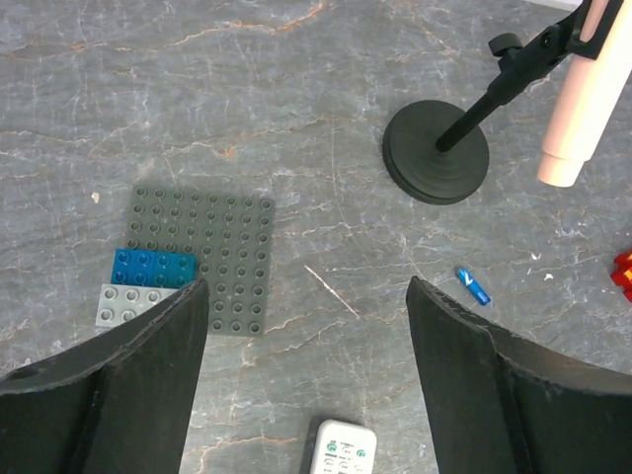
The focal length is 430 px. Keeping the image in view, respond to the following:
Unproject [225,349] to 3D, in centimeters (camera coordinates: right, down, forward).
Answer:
(-7.9, 9.7, 36.9)

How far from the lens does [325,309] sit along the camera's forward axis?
39.2cm

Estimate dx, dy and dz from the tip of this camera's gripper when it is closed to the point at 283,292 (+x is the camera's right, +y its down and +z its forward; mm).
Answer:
(-27, 31, 240)

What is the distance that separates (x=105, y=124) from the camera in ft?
1.31

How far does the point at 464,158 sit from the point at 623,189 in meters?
0.21

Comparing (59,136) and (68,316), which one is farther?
(59,136)

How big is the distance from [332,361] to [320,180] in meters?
0.17

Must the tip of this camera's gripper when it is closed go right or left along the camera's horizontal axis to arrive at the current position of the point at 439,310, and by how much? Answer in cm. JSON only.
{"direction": "right", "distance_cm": 3.6}

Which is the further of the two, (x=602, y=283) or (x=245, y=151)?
(x=602, y=283)

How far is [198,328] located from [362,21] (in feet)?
1.47

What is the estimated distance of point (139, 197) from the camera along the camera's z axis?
379mm

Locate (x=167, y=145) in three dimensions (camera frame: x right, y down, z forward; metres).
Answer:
(-0.142, -0.087, 0.405)

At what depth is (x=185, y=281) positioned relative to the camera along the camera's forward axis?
1.143ft

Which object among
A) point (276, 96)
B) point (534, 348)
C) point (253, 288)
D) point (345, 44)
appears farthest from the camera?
point (345, 44)

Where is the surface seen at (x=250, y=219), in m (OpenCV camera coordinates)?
(-0.061, -0.016, 0.394)

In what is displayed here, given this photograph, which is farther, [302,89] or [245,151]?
[302,89]

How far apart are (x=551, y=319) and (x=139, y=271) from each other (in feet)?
1.29

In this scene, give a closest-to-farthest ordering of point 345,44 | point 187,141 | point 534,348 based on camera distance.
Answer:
point 534,348
point 187,141
point 345,44

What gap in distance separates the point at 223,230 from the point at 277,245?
0.170 ft

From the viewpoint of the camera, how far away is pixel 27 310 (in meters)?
0.35

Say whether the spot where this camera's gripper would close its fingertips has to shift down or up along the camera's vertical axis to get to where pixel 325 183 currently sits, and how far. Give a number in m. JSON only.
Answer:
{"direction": "up", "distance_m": 0.073}

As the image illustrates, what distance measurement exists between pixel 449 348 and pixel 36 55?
1.547 ft

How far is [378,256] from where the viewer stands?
413 mm

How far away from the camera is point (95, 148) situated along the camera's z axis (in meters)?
0.39

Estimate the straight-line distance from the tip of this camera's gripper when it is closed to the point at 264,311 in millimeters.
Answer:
237

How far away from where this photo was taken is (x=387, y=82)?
0.46 metres

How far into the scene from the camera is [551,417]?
6.1 centimetres
